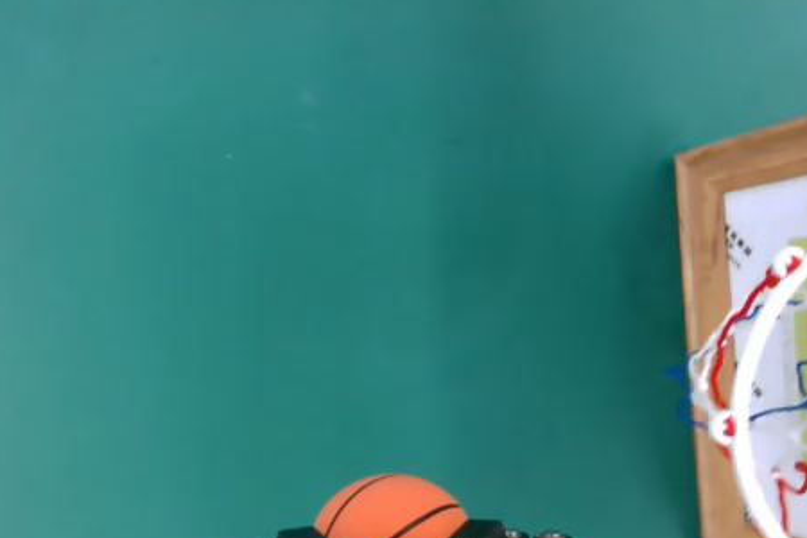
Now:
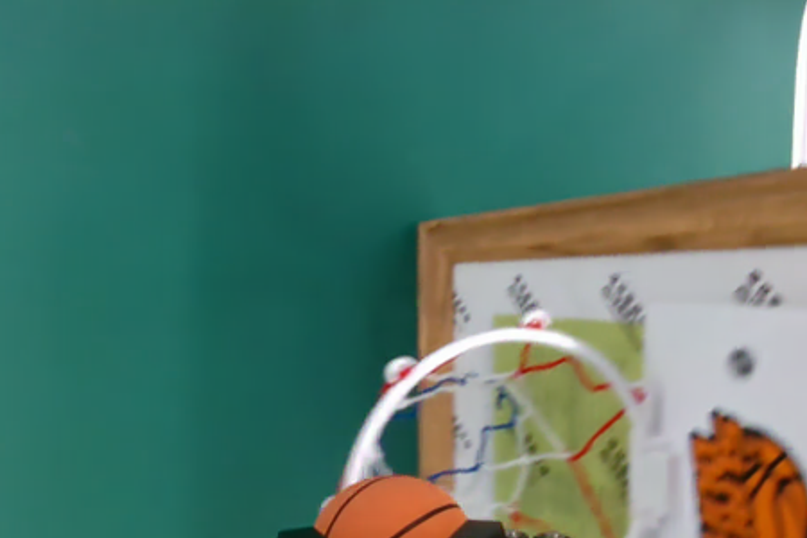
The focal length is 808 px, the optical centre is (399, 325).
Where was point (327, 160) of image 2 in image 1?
[569, 98]
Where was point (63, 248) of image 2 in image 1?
[305, 213]
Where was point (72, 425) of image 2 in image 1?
[323, 395]
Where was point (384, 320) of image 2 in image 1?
[638, 270]
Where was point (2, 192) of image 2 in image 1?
[244, 161]
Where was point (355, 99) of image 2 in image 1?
[596, 30]
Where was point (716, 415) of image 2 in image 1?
out of view
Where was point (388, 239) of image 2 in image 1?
[639, 178]
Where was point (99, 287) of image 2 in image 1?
[342, 251]
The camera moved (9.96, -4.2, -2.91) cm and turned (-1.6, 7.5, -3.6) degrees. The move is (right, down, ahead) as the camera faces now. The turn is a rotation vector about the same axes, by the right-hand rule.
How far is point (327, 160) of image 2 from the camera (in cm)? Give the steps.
Same point in image 1: (569, 98)
Lens distortion: small
Corrected for the turn = (569, 98) rotated by (1.6, -7.5, 3.6) degrees = (476, 86)
Parallax in x = 476 - 327 = 149 px
Pixels from centre = 476 - 399 = 77 px
Depth = (focal length * move right - pixels from centre * move ahead) / parallax = (808 * 9.96 - 77 * (-2.91)) / 149 = (8047.68 - (-224.07)) / 149 = 8271.75 / 149 = 55.5 cm
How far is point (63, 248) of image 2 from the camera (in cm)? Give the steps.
Same point in image 1: (305, 213)
Lens distortion: small
Corrected for the turn = (305, 213) rotated by (1.6, -7.5, 3.6) degrees = (203, 178)
Parallax in x = 203 - 63 = 140 px
Pixels from centre = 203 - 399 = -196 px
Depth = (focal length * move right - pixels from centre * move ahead) / parallax = (808 * 9.96 - (-196) * (-2.91)) / 140 = (8047.68 - 570.36) / 140 = 7477.32 / 140 = 53.4 cm
